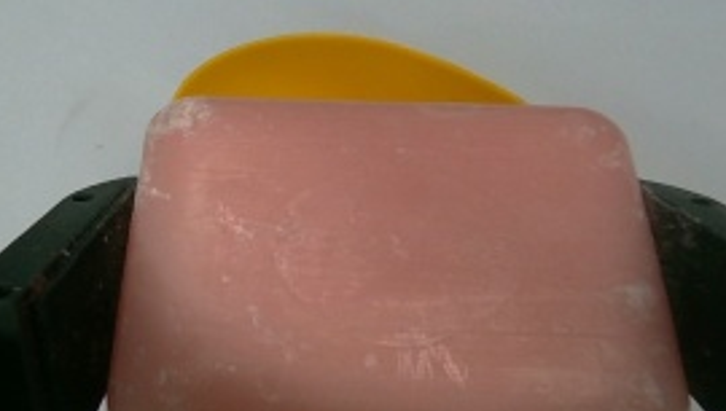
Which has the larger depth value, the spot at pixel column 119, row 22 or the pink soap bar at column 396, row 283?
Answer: The spot at pixel column 119, row 22.
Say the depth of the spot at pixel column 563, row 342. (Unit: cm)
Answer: 7.7cm.
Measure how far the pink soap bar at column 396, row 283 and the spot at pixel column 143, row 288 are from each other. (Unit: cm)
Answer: 3.3cm.
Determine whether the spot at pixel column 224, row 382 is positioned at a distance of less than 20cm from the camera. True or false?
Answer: True.
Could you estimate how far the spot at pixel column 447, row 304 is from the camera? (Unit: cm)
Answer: 7.7cm.
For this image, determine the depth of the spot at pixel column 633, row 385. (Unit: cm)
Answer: 7.6cm.
